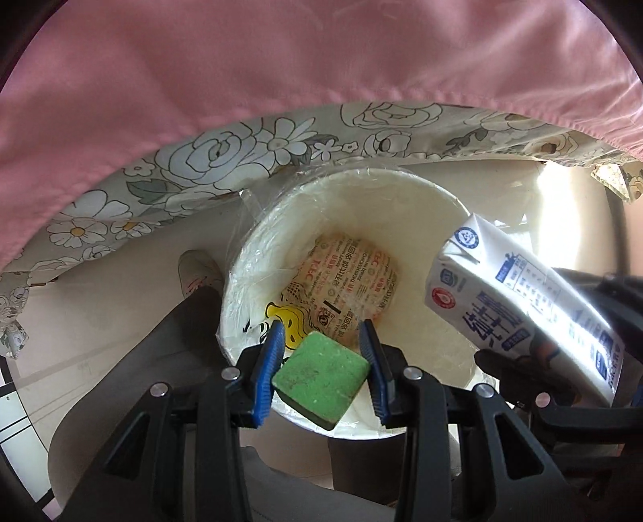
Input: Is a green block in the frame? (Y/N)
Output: Y
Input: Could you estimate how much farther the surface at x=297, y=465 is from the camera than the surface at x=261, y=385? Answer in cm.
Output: 44.5 centimetres
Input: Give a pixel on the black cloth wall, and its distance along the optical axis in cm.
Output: black cloth wall not found
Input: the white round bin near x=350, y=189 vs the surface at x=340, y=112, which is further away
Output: the white round bin near x=350, y=189
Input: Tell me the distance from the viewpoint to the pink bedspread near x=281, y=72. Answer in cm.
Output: 6.3 centimetres
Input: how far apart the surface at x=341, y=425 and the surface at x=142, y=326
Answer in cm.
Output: 53.8 centimetres
